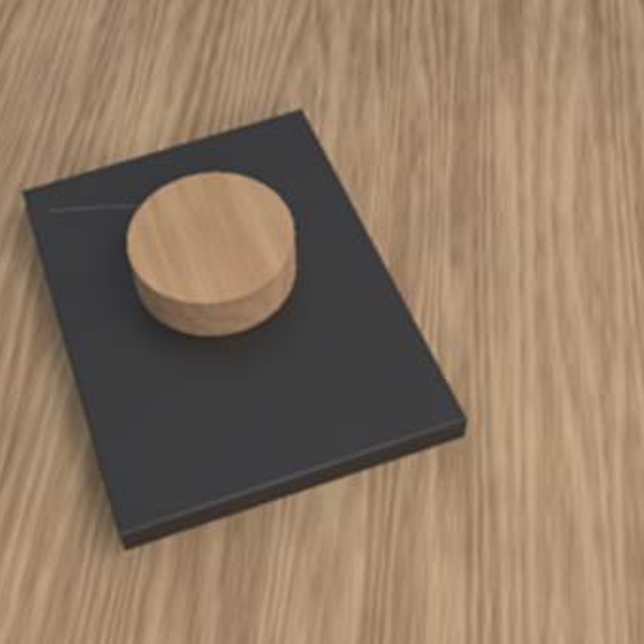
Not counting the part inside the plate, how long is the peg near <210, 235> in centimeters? about 1.3 cm
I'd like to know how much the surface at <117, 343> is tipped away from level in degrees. about 0°
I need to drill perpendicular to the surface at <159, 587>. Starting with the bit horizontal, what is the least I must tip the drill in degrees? about 90°
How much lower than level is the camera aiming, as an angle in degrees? about 56°
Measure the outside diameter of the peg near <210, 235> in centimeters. about 3.8 cm
